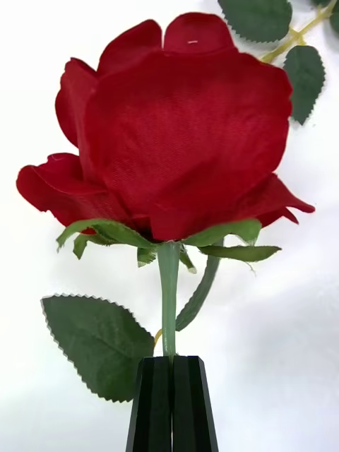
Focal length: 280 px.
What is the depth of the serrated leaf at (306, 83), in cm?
17.0
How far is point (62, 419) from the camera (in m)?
0.23
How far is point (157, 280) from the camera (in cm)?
20.6
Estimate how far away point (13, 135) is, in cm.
19.5
